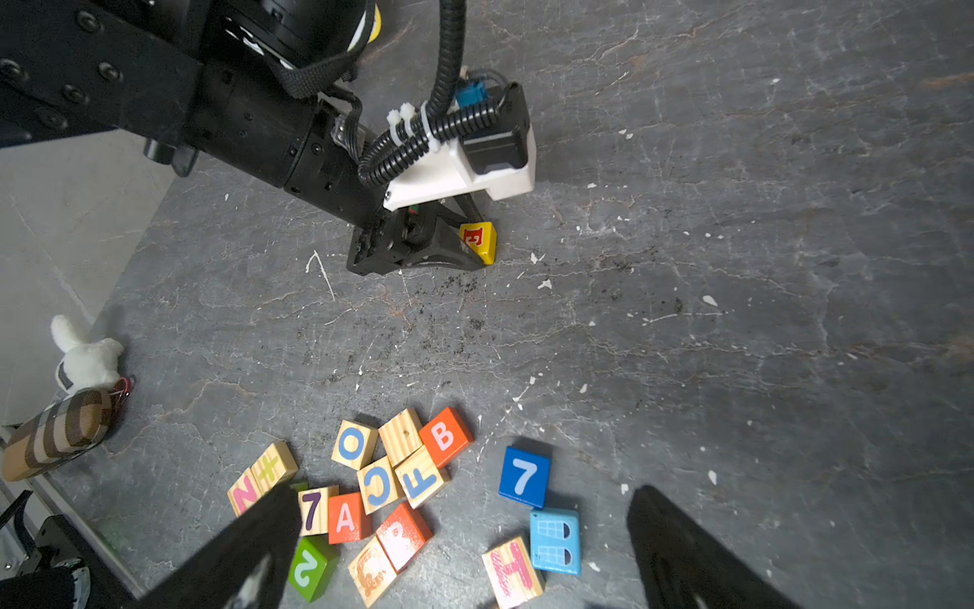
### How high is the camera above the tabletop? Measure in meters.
The camera is at 0.261 m.

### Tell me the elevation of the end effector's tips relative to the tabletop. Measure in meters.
I'd estimate 0.160 m.

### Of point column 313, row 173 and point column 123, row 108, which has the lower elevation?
It's point column 313, row 173.

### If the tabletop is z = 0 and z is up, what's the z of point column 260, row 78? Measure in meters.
It's 0.178 m up.

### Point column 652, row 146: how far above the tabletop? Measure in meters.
It's 0.000 m up.

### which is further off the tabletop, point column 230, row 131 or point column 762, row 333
Point column 230, row 131 is higher.

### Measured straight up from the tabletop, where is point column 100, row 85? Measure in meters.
Its height is 0.218 m.

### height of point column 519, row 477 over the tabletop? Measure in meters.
It's 0.015 m up.

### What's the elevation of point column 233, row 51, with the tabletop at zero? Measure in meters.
It's 0.190 m up.

